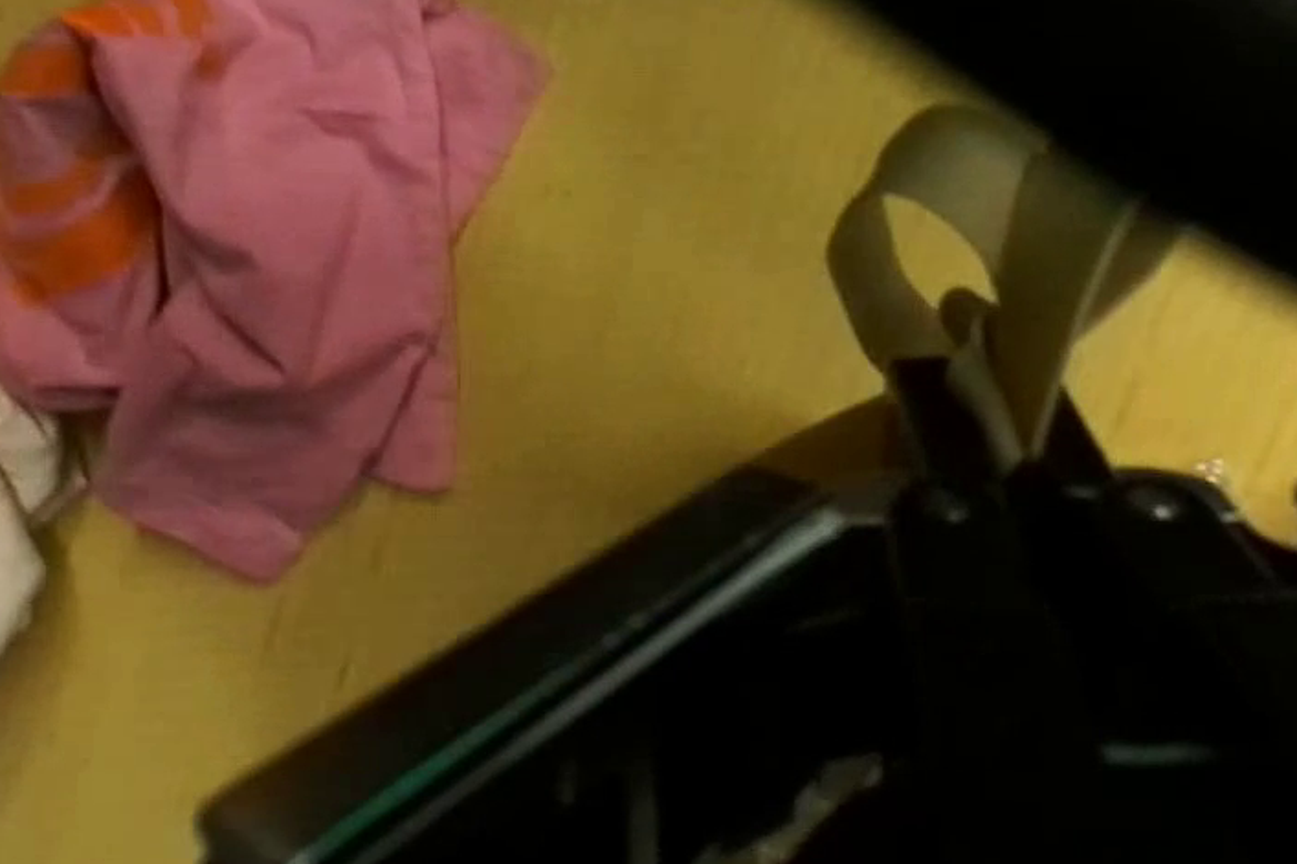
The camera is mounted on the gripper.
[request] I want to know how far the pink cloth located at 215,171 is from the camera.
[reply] It's 419 mm away.
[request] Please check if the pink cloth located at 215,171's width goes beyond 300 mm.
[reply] no
